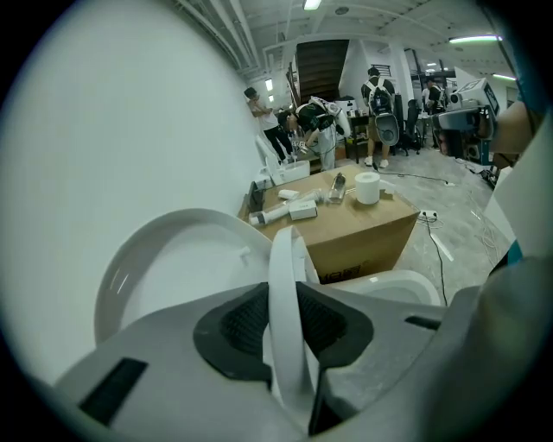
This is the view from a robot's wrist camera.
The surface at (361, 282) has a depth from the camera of 18.2 inches.
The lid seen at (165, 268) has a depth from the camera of 4.9 inches.
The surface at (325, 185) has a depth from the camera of 27.6 inches.
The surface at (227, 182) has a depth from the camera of 29.0 inches.
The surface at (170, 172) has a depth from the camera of 13.9 inches.
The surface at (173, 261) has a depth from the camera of 5.4 inches.
